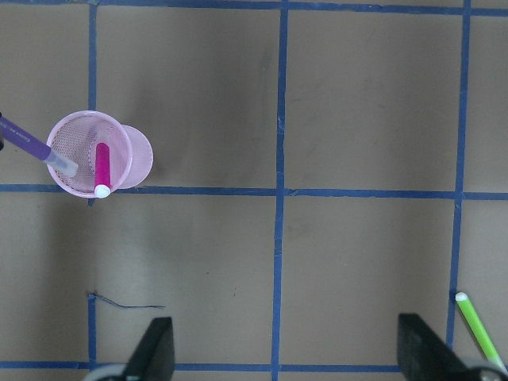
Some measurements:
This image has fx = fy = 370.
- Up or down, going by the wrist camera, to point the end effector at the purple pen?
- Up.
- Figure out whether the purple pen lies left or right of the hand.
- Left.
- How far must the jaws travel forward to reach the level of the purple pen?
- 166 millimetres.
